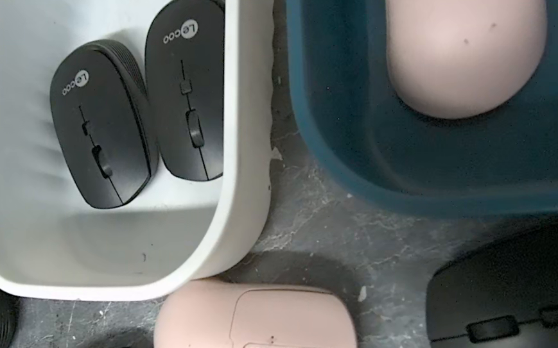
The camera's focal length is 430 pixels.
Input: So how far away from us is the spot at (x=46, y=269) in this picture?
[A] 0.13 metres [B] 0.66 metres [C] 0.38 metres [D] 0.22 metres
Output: D
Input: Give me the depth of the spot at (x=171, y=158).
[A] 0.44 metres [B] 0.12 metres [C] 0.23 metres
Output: C
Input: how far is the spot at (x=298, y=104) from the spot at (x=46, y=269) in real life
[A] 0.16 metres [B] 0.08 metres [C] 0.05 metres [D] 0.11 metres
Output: A
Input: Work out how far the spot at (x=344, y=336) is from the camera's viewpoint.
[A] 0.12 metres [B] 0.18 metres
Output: B
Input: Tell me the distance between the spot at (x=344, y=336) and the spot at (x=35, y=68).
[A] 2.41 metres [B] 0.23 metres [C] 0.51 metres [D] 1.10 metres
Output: B
